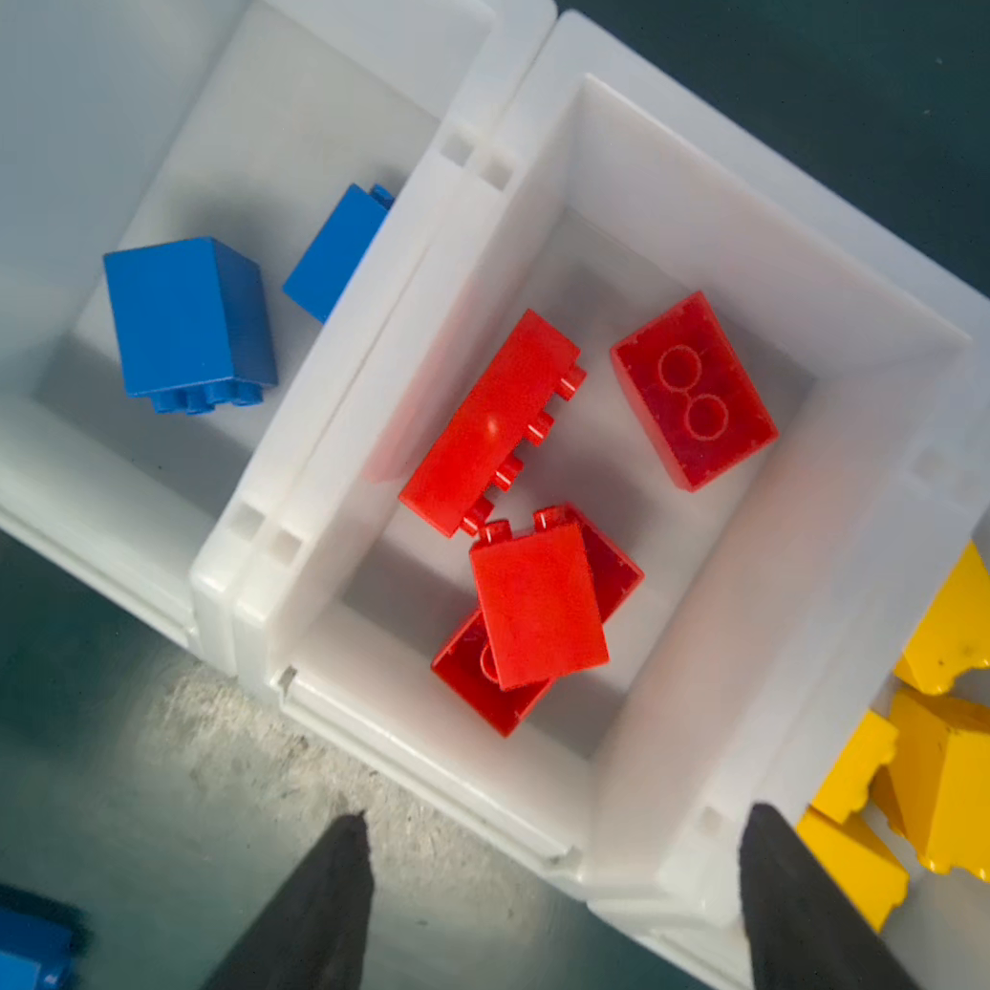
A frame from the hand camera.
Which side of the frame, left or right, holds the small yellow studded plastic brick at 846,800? right
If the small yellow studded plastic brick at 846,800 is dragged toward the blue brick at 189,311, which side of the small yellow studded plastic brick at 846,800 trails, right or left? right
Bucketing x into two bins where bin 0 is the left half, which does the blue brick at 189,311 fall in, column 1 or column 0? column 0
